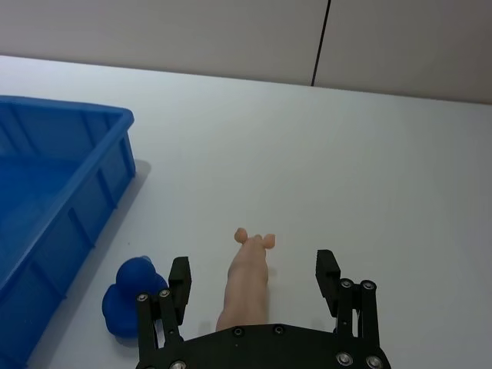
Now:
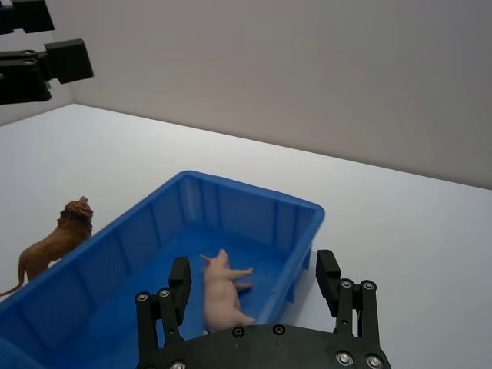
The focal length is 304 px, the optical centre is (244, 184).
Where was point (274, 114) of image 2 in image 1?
[97, 30]
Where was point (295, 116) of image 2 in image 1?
[120, 31]
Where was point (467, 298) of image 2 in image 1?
[274, 173]
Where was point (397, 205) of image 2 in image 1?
[226, 109]
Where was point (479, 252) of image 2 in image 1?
[289, 136]
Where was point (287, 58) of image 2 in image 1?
out of view
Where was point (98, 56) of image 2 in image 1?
out of view
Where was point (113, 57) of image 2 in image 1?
out of view
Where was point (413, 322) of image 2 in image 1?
[229, 200]
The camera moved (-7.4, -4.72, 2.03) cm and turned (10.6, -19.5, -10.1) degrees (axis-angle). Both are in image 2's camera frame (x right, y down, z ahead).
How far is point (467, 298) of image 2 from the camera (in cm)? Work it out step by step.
In image 1: (274, 173)
Lens distortion: small
Corrected for the turn = (274, 173) rotated by (-10.6, 19.5, 10.1) degrees = (384, 248)
Disparity in x = 384 - 467 = -83 px
Pixels from centre = 384 - 244 = 140 px
Depth = (focal length · move right - pixels from centre · move ahead) / disparity = (304 · (-7.4) - 140 · 2.03) / (-83) = (-2249.6 - 284.2) / (-83) = -2533.8 / (-83) = 30.5 cm
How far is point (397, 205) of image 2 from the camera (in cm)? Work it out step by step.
In image 1: (226, 109)
Lens distortion: small
Corrected for the turn = (226, 109) rotated by (-10.6, 19.5, 10.1) degrees = (340, 172)
Disparity in x = 340 - 397 = -57 px
Pixels from centre = 340 - 244 = 96 px
Depth = (focal length · move right - pixels from centre · move ahead) / disparity = (304 · (-7.4) - 96 · 2.03) / (-57) = (-2249.6 - 194.88) / (-57) = -2444.48 / (-57) = 42.9 cm
